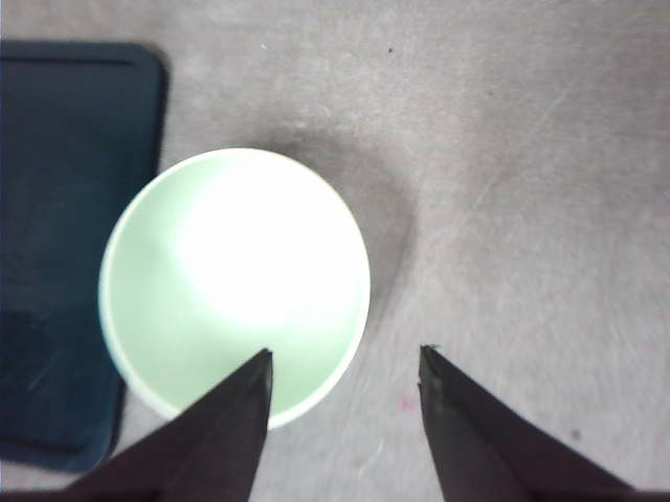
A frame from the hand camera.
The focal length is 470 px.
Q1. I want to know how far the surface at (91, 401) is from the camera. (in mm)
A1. 290

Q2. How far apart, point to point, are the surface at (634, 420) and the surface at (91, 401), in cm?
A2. 30.8

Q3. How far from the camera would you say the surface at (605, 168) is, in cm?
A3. 25.8

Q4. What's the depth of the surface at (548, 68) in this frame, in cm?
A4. 26.7

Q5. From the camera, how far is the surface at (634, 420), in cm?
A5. 24.8

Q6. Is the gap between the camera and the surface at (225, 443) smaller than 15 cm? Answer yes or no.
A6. Yes.

